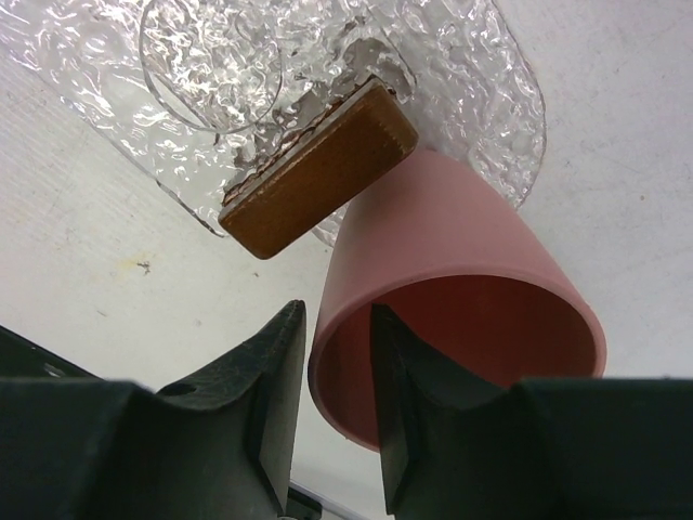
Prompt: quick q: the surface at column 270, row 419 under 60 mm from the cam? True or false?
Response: false

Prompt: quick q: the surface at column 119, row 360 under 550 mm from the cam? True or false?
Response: true

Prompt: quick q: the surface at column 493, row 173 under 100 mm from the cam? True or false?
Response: false

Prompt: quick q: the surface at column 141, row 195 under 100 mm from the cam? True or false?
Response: false

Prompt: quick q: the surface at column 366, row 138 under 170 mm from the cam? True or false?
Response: true

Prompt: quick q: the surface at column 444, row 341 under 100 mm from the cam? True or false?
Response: false

